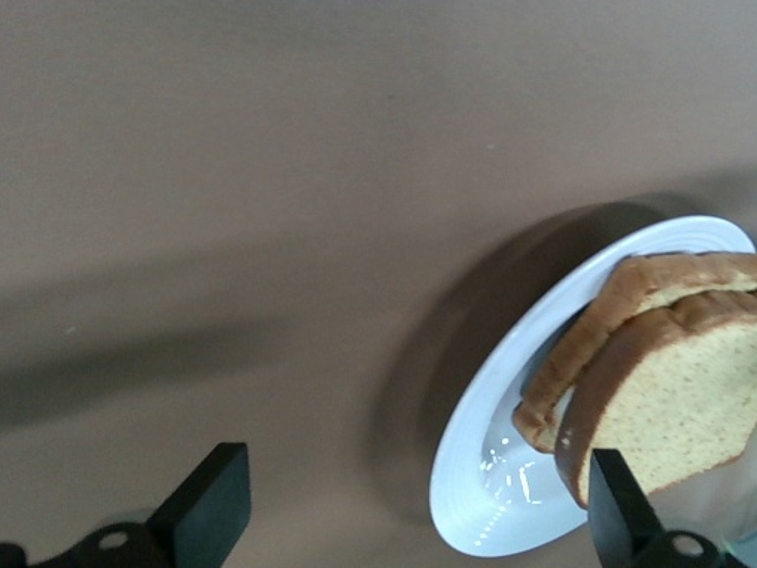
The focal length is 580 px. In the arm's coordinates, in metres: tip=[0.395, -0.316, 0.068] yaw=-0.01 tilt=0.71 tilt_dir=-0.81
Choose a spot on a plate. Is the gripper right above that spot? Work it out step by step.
Plate: pixel (499, 500)
Where the gripper would land: (321, 329)
Error right in the image ≈ 0.072 m
Error up in the image ≈ -0.136 m
Image right, in the arm's axes = (cos(yaw), sin(yaw)) = (cos(-0.01), sin(-0.01)) = (1.000, -0.010)
Image up, in the arm's axes = (-sin(yaw), cos(yaw)) = (0.010, 1.000)
Move = error right × image right + error up × image up = 0.072 × (1.000, -0.010) + (-0.136) × (0.010, 1.000) = (0.071, -0.137) m
New position = tip + move = (0.395, -0.316) + (0.071, -0.137) = (0.466, -0.453) m
Length of the move = √(0.071² + (-0.137)²) = 0.154 m
Lined up (within 0.02 m)? 0.154 ≥ 0.02, so no
